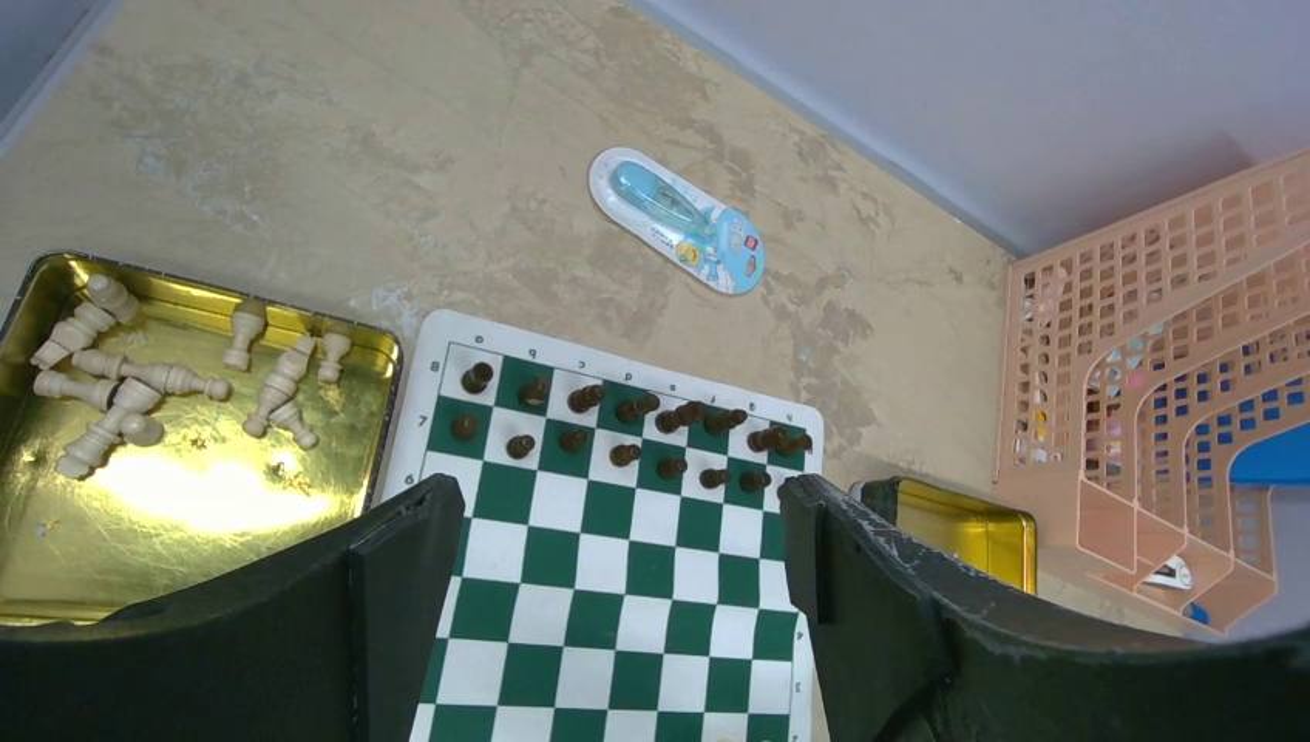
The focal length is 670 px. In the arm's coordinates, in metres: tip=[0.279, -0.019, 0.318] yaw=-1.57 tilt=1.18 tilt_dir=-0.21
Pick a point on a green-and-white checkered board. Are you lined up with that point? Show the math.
Green-and-white checkered board: pixel (620, 633)
Spot straight below the gripper: (428, 548)
Offset right in the image ≈ 0.131 m
Offset up in the image ≈ -0.052 m
Image right, in the arm's axes = (cos(yaw), sin(yaw)) = (cos(-1.57), sin(-1.57)) = (0.001, -1.000)
Image up, in the arm's axes = (-sin(yaw), cos(yaw)) = (1.000, 0.001)
Move = offset right * image right + offset up * image up = 0.131 * (0.001, -1.000) + (-0.052) * (1.000, 0.001) = (-0.052, -0.131) m
Goal = tip + move = (0.279, -0.019) + (-0.052, -0.131) = (0.227, -0.150) m
Length of the move = sqrt((-0.052)^2 + (-0.131)^2) = 0.141 m
Lined up (within 0.02 m)? 0.141 >= 0.02, so no
